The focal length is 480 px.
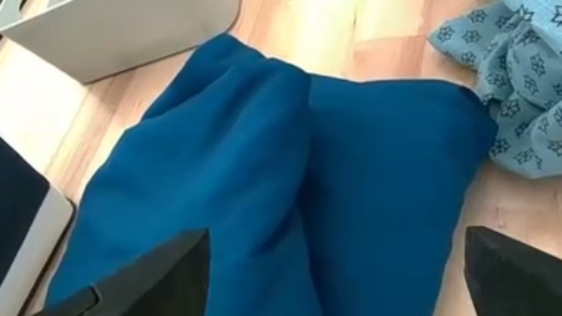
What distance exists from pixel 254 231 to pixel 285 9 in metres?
0.254

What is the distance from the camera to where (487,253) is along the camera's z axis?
0.304 feet

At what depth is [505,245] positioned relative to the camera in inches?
3.59

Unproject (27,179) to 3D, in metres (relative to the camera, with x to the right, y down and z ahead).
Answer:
(-0.171, 0.015, 0.327)

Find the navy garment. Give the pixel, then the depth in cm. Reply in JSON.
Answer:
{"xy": [294, 237], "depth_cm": 18.0}

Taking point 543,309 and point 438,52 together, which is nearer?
point 543,309

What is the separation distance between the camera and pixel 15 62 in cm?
55.0

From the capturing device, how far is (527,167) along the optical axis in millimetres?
206

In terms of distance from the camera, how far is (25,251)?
325 mm

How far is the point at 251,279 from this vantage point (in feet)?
0.532

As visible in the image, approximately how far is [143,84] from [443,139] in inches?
11.19

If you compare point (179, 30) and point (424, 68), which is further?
point (179, 30)

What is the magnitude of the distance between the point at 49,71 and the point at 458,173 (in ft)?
1.466

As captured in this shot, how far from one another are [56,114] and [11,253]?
0.581 ft

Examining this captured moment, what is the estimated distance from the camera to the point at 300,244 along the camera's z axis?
7.11 inches

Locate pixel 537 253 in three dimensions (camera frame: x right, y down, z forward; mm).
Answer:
(48, 18, 87)

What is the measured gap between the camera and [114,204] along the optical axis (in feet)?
0.772

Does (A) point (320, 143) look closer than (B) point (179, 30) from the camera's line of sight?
Yes
